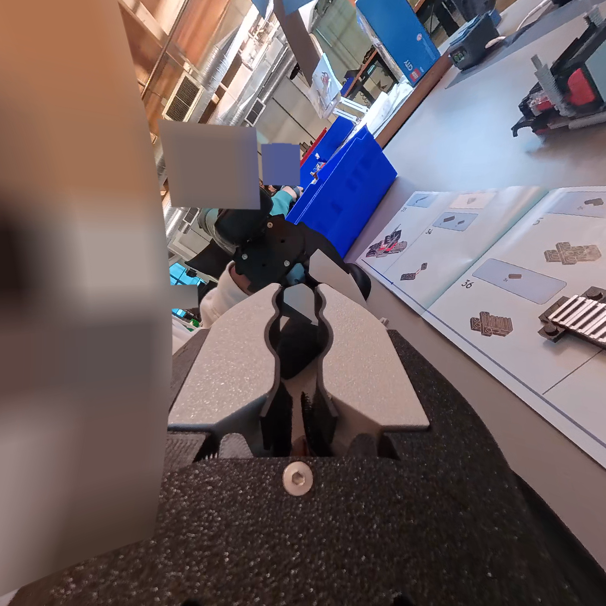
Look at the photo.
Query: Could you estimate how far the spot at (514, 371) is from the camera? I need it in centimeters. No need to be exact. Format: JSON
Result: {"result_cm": 14}
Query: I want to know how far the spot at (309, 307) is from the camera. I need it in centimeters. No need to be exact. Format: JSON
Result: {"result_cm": 25}
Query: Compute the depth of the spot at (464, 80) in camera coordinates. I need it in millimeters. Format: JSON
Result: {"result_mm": 475}
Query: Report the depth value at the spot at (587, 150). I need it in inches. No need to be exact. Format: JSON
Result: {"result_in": 7}
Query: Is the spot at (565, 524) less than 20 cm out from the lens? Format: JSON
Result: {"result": true}
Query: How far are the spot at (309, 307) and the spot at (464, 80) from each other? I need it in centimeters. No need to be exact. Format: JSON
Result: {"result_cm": 56}
